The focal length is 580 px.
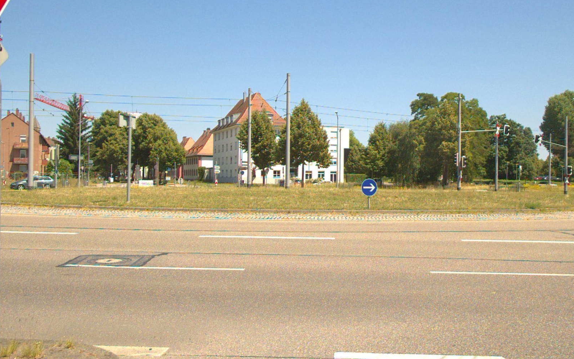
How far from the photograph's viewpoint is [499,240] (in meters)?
12.8

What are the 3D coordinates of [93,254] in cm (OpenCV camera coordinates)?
(-348, 129, 1055)

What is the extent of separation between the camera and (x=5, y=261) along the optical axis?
32.4 feet

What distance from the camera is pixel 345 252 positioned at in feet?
36.1

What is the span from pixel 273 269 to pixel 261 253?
171 cm

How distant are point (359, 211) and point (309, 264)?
10491mm

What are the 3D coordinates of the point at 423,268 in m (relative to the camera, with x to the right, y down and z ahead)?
(2.19, 1.35, 9.21)

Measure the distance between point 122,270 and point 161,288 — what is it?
1.44m

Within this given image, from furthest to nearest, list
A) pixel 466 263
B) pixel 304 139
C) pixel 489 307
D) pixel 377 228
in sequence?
pixel 304 139 > pixel 377 228 > pixel 466 263 > pixel 489 307

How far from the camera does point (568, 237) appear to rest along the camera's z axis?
1359 centimetres

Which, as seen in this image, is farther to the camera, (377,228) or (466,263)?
(377,228)

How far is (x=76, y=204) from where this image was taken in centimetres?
2132

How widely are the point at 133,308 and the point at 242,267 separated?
275 centimetres

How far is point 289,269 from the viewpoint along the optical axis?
9.09 meters

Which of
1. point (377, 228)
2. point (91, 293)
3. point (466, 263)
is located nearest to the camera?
point (91, 293)

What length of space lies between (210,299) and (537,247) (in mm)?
7584

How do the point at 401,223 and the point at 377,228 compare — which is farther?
the point at 401,223

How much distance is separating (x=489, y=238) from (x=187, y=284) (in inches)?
314

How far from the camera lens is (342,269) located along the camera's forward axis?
29.9 ft

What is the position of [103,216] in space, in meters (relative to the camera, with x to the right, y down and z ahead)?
(-5.73, 1.10, 18.35)

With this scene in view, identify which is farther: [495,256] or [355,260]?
[495,256]

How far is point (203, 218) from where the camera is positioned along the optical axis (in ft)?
58.5

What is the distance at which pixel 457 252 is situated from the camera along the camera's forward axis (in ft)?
36.4
